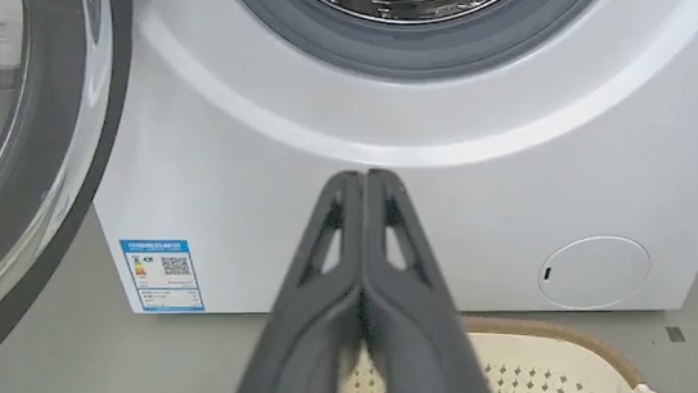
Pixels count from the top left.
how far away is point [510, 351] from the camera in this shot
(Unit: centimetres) I'd say 53.8 centimetres.
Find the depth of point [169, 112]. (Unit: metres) Somewhere near 0.533 metres.
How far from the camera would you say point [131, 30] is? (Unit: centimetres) The depth is 44.3 centimetres.
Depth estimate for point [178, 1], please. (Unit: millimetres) That's 490 millimetres.
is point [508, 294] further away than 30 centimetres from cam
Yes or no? yes
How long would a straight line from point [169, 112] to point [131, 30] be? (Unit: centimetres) My estimate is 10.2 centimetres.
